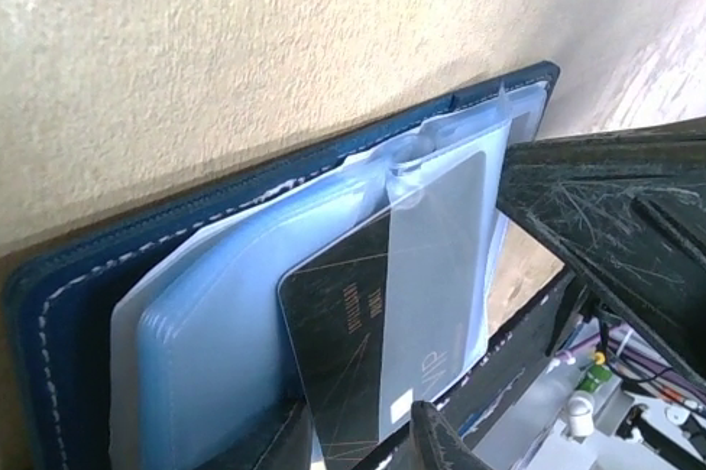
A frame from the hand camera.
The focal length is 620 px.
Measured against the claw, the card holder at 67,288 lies left.
